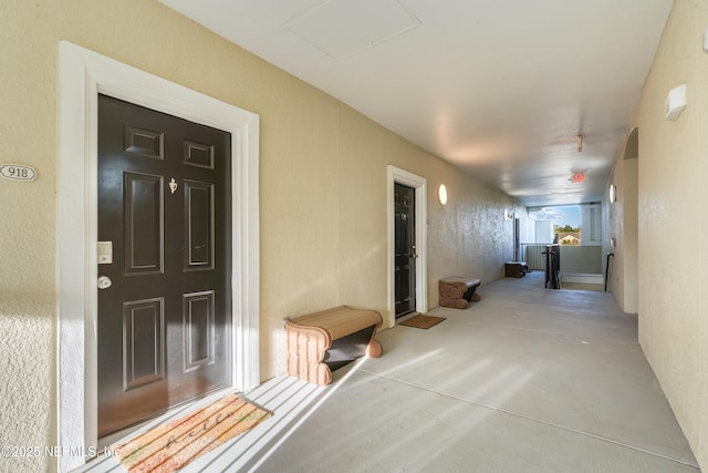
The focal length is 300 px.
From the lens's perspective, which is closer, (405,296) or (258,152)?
(258,152)

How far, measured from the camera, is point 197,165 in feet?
7.06

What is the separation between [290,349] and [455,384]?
4.50 ft

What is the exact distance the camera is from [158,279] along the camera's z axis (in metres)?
1.94

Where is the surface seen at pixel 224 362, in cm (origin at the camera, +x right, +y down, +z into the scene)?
(-97, 94, 227)

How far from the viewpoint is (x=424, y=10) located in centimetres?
195

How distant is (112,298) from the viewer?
1.75 m

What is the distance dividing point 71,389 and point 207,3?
2.31 meters

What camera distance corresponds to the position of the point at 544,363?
282cm

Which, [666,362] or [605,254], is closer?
[666,362]

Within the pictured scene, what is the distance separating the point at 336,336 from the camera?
2.46m

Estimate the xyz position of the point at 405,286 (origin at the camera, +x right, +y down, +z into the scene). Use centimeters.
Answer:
(78, 76, 464)

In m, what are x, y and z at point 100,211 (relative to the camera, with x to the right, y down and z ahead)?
(-1.44, -0.14, 1.72)

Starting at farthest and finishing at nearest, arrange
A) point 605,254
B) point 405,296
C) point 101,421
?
1. point 605,254
2. point 405,296
3. point 101,421

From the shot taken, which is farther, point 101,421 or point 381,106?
point 381,106

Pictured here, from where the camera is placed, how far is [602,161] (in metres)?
5.69

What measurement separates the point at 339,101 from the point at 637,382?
12.0ft

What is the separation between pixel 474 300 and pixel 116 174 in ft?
18.5

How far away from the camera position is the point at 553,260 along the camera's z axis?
721cm

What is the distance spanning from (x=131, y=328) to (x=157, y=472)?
78cm

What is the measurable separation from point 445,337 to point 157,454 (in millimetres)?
2926

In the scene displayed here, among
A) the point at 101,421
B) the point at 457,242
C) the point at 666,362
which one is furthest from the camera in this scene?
the point at 457,242

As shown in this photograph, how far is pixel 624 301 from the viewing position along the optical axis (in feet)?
15.9
